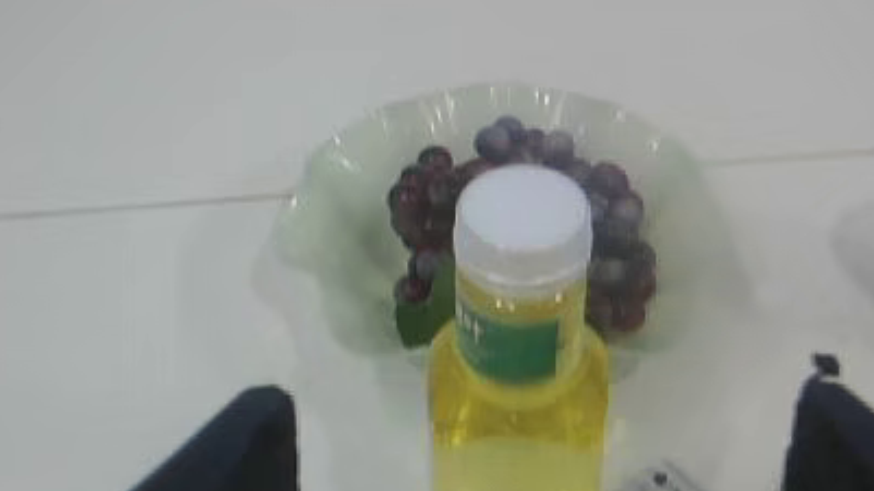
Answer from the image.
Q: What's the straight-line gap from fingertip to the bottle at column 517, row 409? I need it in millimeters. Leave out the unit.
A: 219
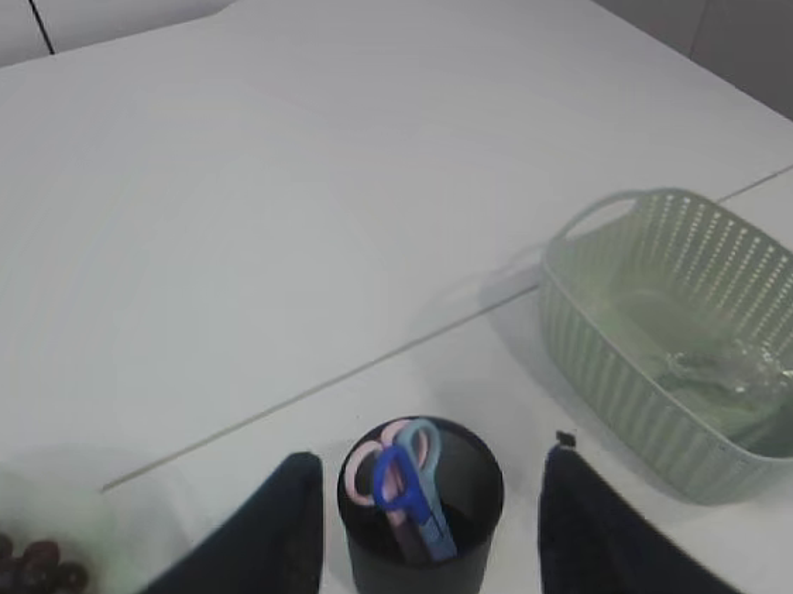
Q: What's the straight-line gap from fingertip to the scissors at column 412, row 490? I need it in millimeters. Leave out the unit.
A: 235
